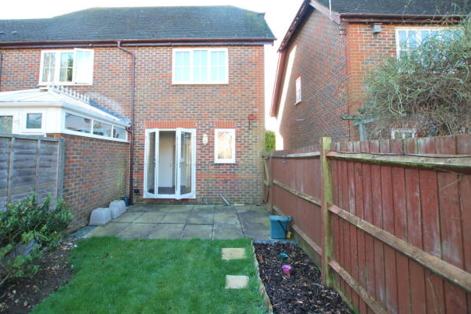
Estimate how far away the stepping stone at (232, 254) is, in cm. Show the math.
Opposite edges: (221, 254), (245, 254)
Real size ≈ 39.3 cm
Size in the image = 245 - 221 = 24 px
Focal length ≈ 220 px
Distance = focal length × real size / size in the image = 220 × 39.3 / 24 = 360.2 cm
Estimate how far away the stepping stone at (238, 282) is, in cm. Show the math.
Opposite edges: (225, 281), (248, 282)
Real size ≈ 29.9 cm
Size in the image = √((248 - 225)² + (282 - 281)²) = 23 px
Distance = focal length × real size / size in the image = 220 × 29.9 / 23 = 286.0 cm
